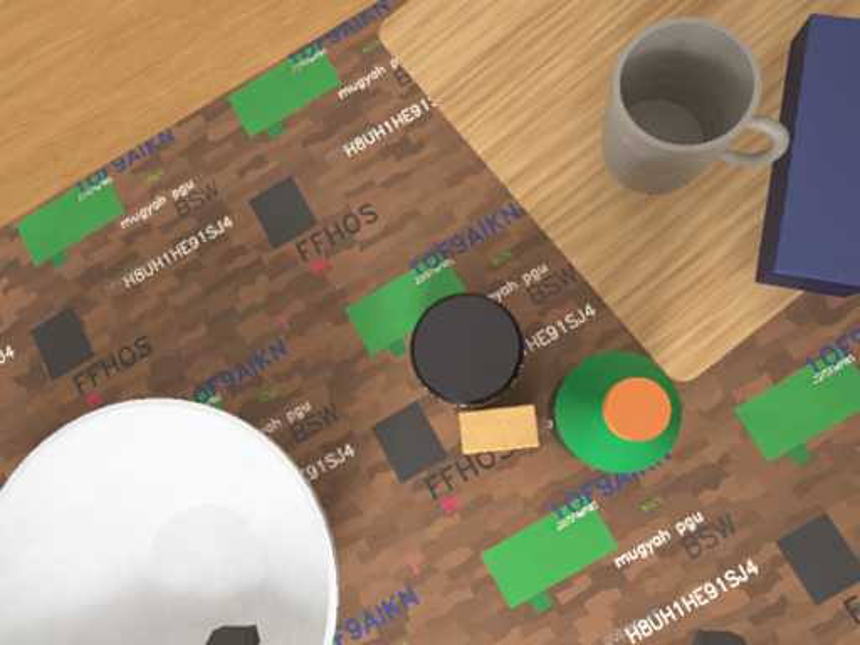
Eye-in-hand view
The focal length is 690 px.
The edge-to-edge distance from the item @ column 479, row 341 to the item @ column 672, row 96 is 13.4cm.
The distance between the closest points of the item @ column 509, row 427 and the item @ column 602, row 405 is 1.0cm.
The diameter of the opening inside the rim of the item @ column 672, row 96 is 8.4cm.
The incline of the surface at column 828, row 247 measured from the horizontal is 0°.
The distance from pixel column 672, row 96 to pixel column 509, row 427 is 29.8cm.
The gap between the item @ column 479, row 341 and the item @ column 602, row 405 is 2.8cm.
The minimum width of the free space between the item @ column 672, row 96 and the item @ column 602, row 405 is 13.8cm.
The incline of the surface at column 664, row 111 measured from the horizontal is 0°.
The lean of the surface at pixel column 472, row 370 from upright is 90°.
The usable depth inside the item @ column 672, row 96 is 9.6cm.
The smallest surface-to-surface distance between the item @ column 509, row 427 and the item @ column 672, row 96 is 18.3cm.
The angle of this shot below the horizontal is 79°.
